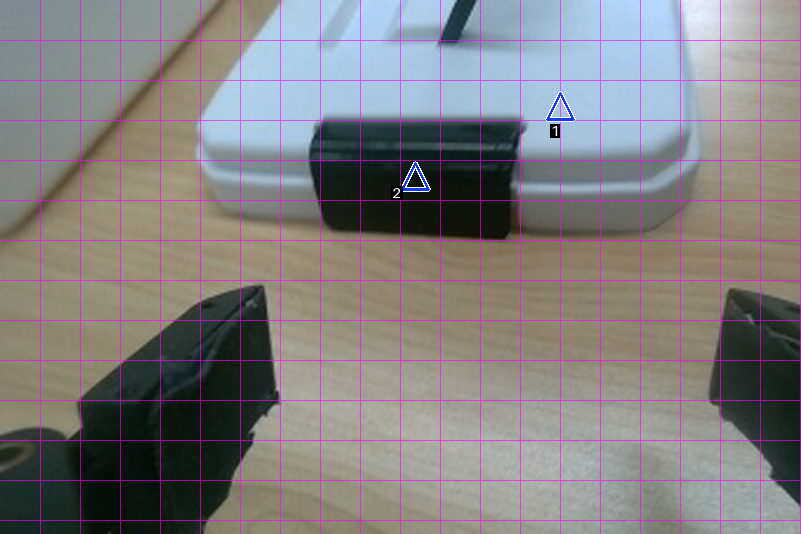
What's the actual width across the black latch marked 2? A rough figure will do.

About 38 mm.

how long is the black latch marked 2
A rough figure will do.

About 67 mm.

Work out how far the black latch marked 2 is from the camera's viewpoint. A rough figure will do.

About 165 mm.

